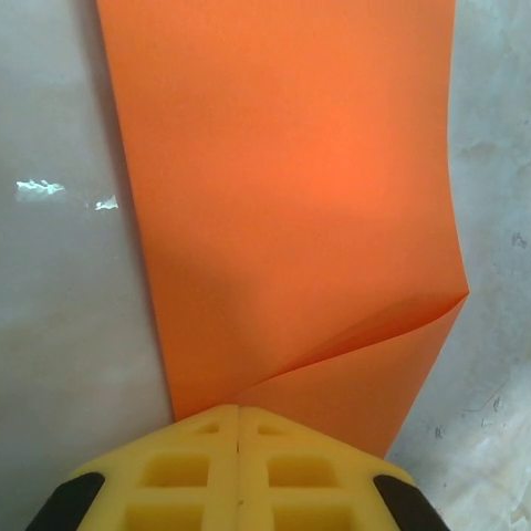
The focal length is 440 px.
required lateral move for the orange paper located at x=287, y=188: Right.
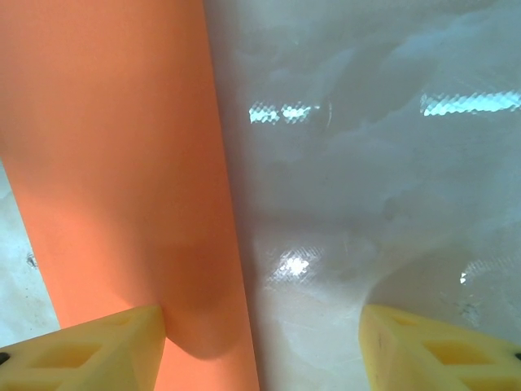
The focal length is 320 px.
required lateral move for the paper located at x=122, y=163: Left.
